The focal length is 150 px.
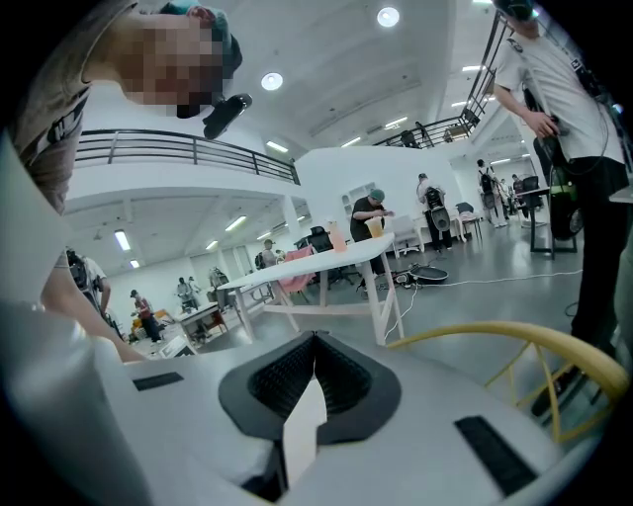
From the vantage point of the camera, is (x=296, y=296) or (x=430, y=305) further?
(x=296, y=296)

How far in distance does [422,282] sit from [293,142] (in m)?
6.022

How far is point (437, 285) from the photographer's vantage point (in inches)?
54.55

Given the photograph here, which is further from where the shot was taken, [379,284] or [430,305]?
[379,284]

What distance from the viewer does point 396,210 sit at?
3260 millimetres

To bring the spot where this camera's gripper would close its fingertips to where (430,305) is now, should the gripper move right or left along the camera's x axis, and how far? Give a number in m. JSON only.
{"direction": "right", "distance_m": 1.035}

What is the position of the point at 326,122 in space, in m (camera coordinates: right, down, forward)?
(0.440, -5.901, 5.267)

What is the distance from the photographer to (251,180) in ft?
9.164

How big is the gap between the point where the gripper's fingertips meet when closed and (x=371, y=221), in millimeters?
759

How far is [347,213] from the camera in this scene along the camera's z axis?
3.726m

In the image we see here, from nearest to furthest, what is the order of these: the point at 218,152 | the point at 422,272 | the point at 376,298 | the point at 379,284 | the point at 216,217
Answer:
the point at 376,298 < the point at 422,272 < the point at 379,284 < the point at 218,152 < the point at 216,217

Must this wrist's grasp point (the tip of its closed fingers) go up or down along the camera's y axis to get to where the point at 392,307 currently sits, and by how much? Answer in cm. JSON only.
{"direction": "down", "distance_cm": 47.5}

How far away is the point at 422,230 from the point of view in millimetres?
2991

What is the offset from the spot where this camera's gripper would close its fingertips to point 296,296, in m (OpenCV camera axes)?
(-0.391, 0.757, 2.665)

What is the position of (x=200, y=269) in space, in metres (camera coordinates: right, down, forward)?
(-4.835, 0.597, 5.213)

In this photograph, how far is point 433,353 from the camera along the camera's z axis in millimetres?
661

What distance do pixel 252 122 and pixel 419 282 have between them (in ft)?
18.530

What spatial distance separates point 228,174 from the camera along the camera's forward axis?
2363mm

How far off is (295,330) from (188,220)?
3.852 meters

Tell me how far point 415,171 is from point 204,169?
14.589 ft

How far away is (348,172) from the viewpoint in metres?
3.533

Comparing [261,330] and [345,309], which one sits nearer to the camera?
[345,309]

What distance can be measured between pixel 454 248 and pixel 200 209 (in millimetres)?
5508

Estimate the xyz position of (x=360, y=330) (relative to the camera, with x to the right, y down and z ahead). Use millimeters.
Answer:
(374, 651, 1167)

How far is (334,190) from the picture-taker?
12.416ft

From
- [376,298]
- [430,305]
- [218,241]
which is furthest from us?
[218,241]

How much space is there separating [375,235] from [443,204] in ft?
8.684
